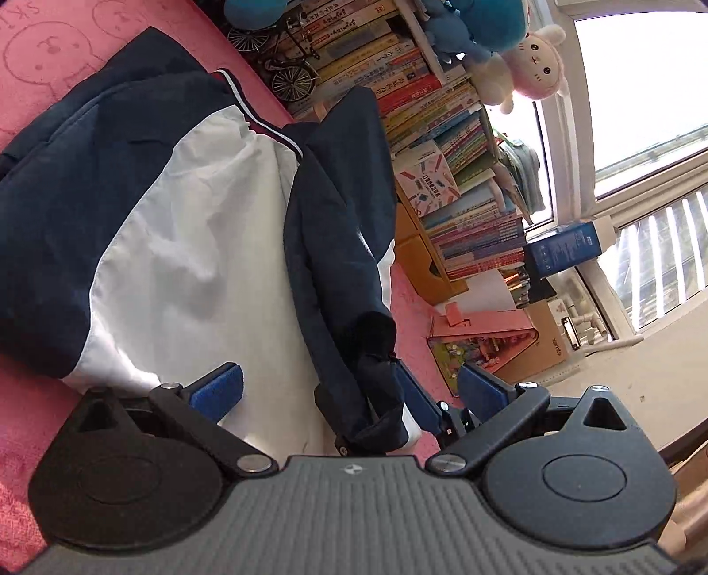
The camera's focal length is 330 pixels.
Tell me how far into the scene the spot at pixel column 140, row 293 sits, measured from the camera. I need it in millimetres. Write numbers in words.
one hundred eighteen millimetres

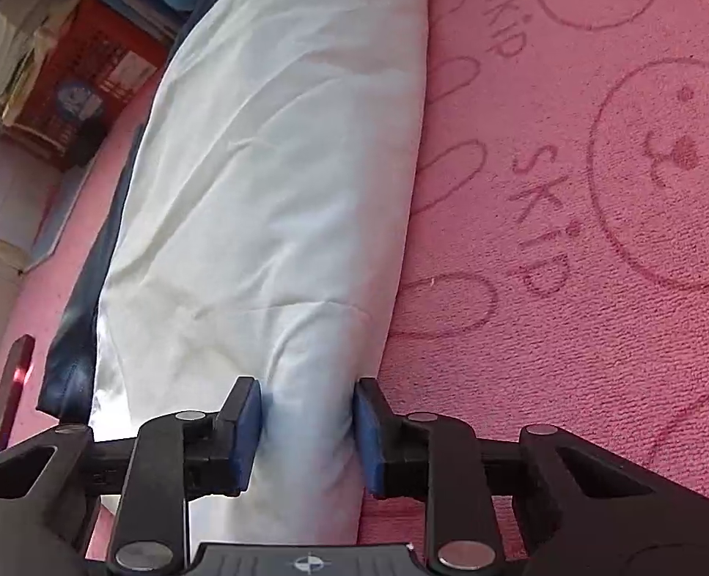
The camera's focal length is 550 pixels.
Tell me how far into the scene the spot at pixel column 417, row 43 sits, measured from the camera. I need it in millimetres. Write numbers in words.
two hundred sixteen millimetres

